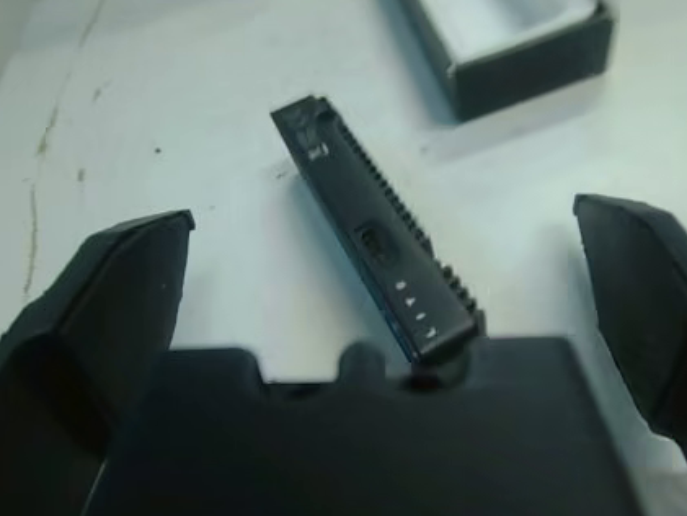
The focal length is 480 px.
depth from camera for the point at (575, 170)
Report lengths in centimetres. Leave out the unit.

12.7

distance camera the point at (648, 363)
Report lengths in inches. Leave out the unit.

3.2

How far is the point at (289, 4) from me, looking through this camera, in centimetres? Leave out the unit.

21.0

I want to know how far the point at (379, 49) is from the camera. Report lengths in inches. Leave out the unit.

6.9

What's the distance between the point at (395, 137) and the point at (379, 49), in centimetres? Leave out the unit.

4.6

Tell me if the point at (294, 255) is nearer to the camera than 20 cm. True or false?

True

